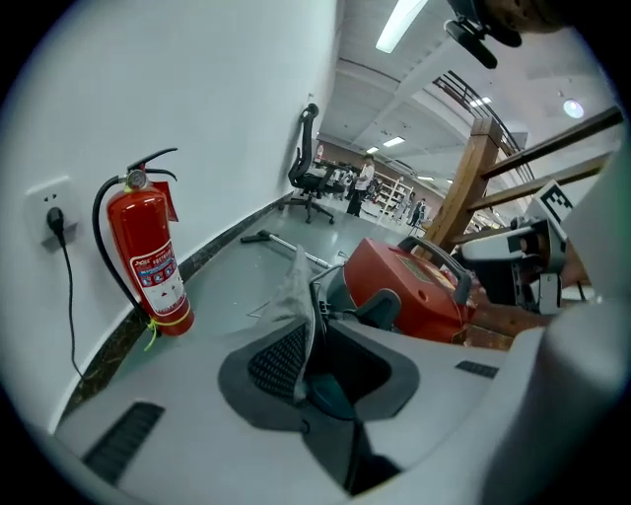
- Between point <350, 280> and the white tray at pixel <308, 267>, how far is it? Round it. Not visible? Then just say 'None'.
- None
- Is there a vacuum in view?
- Yes.
